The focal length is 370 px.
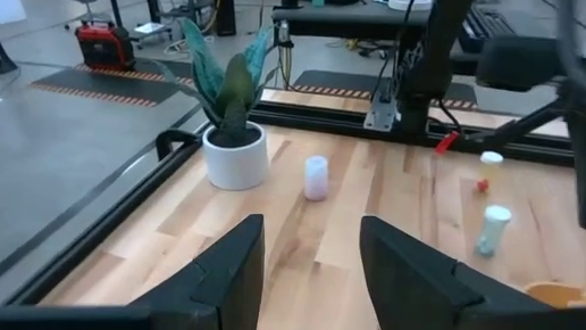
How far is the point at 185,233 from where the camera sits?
1.591 feet

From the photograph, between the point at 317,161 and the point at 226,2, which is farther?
the point at 226,2

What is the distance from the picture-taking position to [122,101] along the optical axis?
2851 mm

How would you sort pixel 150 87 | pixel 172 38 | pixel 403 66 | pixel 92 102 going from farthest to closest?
pixel 172 38 → pixel 150 87 → pixel 92 102 → pixel 403 66

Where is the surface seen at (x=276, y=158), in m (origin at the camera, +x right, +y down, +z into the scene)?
(-0.029, -0.011, 0.639)

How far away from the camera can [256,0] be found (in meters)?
4.874

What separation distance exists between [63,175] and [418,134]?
205.3cm

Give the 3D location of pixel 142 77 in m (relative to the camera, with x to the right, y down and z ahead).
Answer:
(-1.359, -0.783, 3.261)

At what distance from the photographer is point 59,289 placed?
0.408 meters

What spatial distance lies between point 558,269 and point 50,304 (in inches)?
22.77

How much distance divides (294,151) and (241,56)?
9.99 inches

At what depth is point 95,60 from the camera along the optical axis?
3.422 m

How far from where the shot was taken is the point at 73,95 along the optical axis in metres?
2.987

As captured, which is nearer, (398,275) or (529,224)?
(398,275)

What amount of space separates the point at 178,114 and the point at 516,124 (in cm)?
240.2

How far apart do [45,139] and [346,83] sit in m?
2.207

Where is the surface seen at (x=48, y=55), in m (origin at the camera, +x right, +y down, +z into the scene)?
(-2.557, -1.144, 3.718)

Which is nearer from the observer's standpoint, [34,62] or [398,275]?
[398,275]

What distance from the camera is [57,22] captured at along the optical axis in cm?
454.2

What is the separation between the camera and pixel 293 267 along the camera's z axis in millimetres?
437

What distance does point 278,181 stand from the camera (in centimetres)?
58.4

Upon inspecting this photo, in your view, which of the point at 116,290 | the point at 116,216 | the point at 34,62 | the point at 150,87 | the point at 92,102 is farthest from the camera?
the point at 34,62

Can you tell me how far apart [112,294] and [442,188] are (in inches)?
18.58
